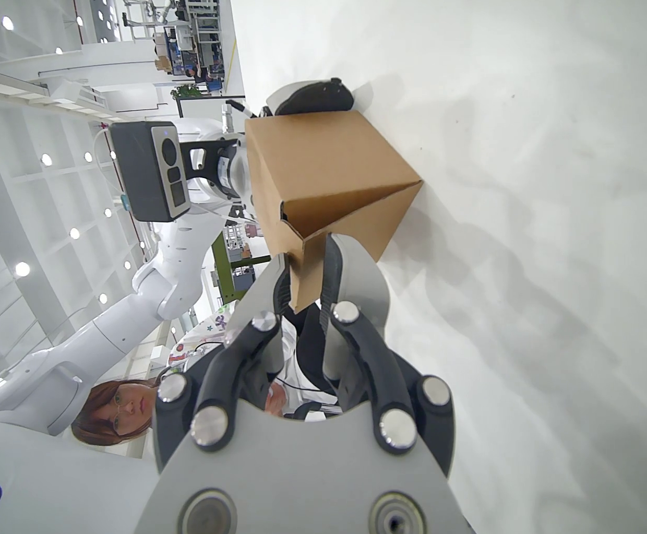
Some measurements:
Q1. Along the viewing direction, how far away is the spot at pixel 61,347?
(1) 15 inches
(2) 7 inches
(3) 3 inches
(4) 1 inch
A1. 1

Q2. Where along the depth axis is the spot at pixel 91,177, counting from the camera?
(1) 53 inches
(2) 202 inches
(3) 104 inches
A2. 2

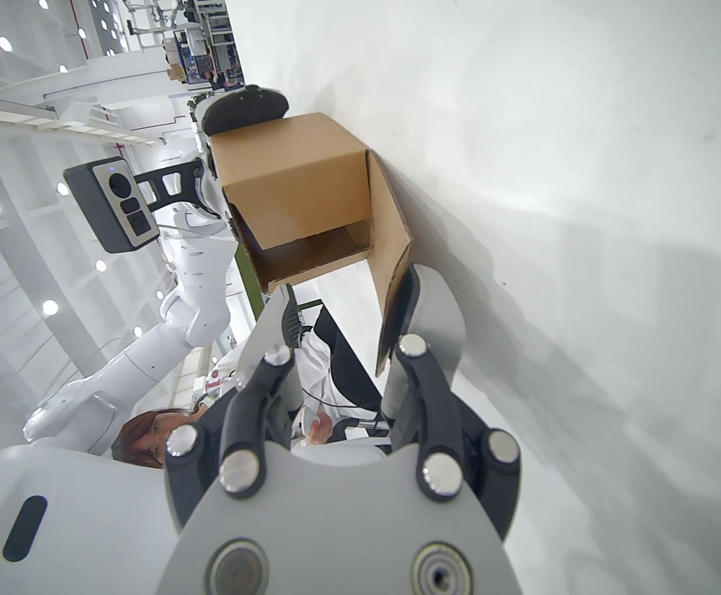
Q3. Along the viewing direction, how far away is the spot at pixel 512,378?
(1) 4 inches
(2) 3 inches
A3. 1

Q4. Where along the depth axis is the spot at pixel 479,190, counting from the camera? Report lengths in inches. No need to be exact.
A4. 3 inches

